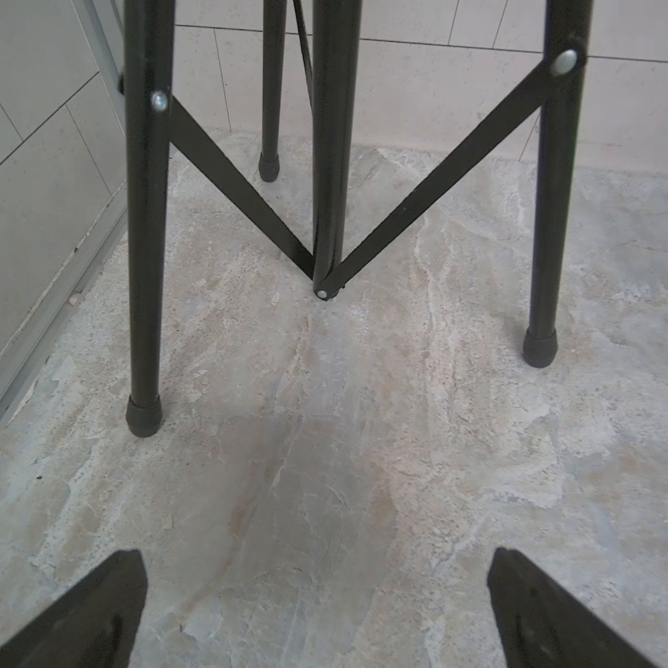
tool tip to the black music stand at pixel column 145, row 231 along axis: 8.5 centimetres
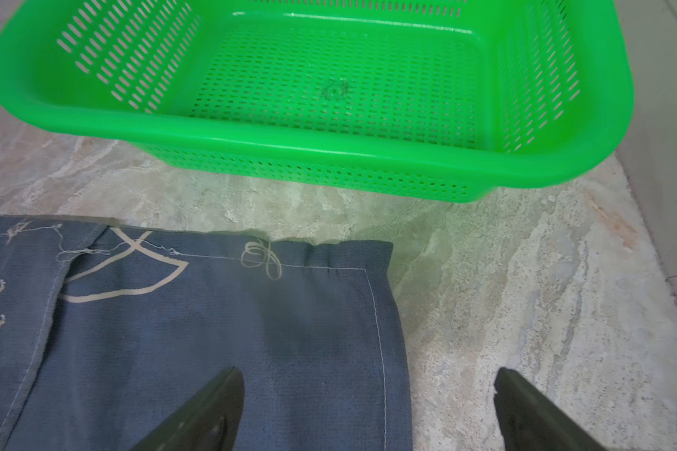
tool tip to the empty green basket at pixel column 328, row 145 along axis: 7.4 centimetres
